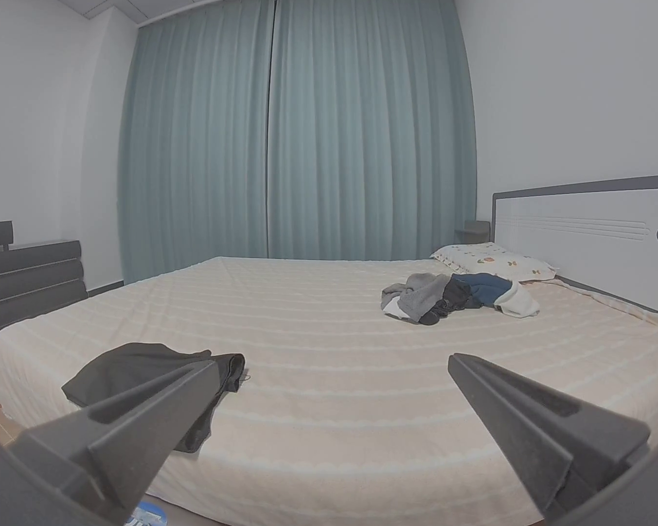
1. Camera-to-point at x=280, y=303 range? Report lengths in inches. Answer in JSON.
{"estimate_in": 34.1}
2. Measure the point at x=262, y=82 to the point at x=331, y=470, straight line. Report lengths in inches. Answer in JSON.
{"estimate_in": 91.7}
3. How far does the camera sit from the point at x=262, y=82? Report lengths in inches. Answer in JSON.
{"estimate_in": 68.0}
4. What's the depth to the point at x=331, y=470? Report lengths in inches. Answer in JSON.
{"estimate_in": 11.0}
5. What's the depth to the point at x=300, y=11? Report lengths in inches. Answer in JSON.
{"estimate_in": 61.9}
